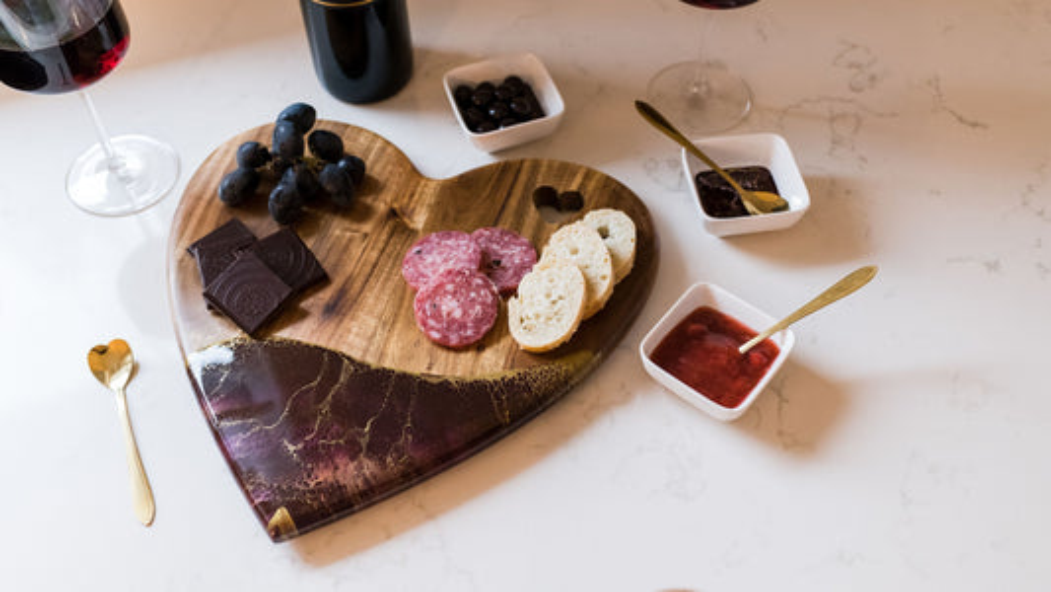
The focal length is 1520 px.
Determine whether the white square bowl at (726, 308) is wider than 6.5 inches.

no

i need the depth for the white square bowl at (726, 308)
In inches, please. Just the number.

39.0

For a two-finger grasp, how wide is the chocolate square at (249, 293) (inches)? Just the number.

1.9

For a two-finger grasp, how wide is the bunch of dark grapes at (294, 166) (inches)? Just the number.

4.0

